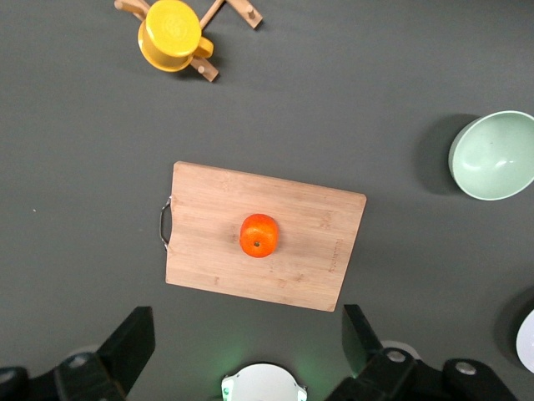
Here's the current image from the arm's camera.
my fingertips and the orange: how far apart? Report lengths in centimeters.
34.6 cm
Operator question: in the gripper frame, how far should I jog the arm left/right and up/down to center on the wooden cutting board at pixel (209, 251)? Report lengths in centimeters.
Left 10.1 cm; down 6.1 cm
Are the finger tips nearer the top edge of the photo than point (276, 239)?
No
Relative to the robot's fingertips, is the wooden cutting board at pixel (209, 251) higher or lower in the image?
Higher
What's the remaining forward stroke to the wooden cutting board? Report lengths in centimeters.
42.4 cm
